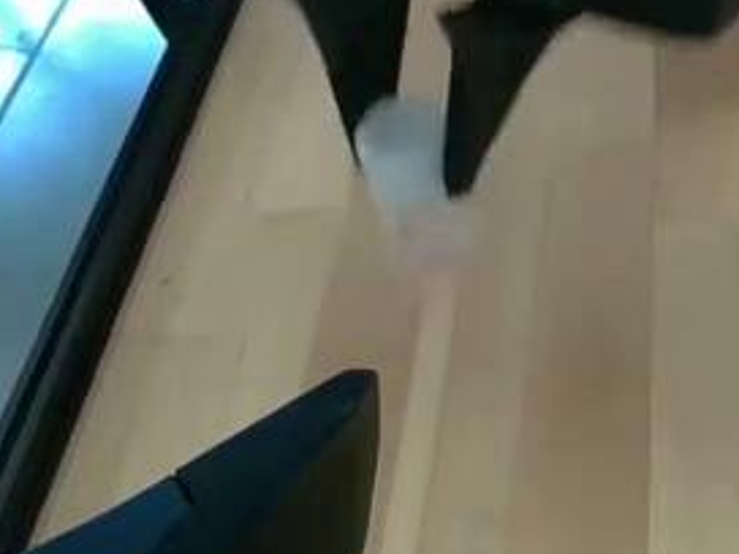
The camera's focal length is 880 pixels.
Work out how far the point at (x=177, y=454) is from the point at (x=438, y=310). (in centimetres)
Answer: around 12.0 centimetres
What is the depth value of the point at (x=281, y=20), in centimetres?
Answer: around 51.6 centimetres
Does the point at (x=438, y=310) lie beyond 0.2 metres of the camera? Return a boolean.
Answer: true
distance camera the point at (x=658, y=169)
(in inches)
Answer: around 14.6 inches
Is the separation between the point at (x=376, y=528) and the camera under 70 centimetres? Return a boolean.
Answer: true
